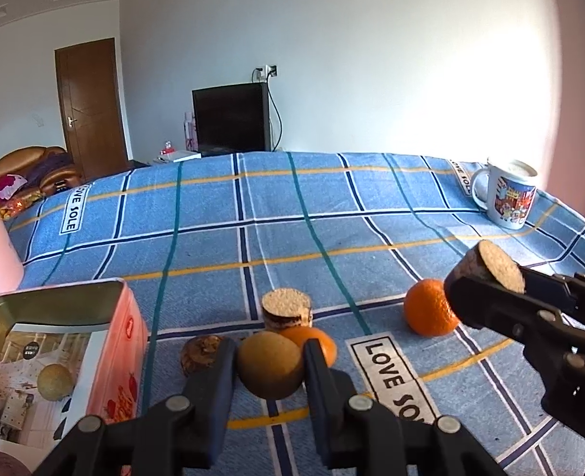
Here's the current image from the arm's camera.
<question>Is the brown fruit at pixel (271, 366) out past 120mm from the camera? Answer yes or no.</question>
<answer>No</answer>
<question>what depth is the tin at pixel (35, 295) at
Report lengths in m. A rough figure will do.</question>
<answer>0.16m</answer>
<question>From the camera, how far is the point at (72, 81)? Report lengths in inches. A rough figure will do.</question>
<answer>107in</answer>
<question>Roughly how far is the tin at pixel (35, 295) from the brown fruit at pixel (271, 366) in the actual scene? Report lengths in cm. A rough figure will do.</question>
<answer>21cm</answer>
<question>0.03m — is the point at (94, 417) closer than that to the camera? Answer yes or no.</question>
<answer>No</answer>
